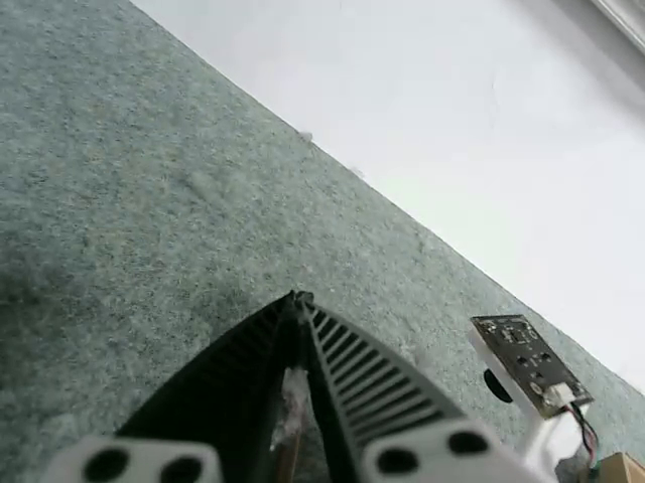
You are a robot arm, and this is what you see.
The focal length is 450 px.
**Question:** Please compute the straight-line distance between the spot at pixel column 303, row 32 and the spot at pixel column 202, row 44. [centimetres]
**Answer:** 9.4 centimeters

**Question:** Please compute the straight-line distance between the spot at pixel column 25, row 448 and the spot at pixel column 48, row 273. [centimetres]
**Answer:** 7.6 centimeters

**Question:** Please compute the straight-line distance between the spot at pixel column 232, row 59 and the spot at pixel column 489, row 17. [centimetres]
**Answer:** 22.1 centimeters

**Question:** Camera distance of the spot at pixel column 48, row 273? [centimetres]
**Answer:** 20.5 centimeters

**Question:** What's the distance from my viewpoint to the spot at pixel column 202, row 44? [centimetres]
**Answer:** 41.2 centimeters

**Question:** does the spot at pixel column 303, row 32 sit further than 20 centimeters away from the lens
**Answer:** yes

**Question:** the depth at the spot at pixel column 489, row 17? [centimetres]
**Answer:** 36.5 centimeters

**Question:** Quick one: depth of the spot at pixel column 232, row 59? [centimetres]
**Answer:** 41.5 centimeters

